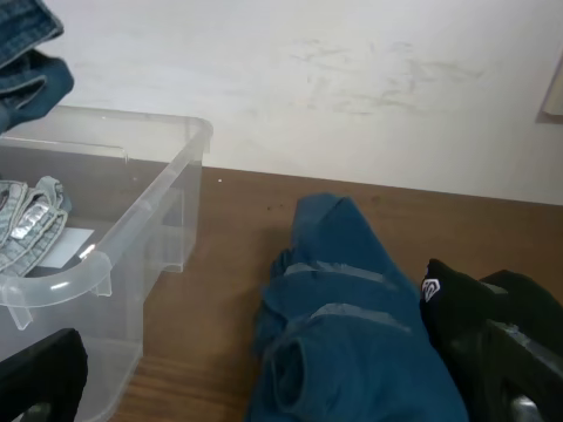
Judging by eye, the point at 32,300 is 0.171 metres from the camera.
Judging by eye, the point at 344,318 is 0.246 metres from the camera.
Judging by eye, the point at 192,39 is 0.547 metres from the camera.
Judging by eye, the point at 63,150 is 0.416 metres from the camera.
Judging by eye, the point at 474,22 is 0.512 metres from the camera.
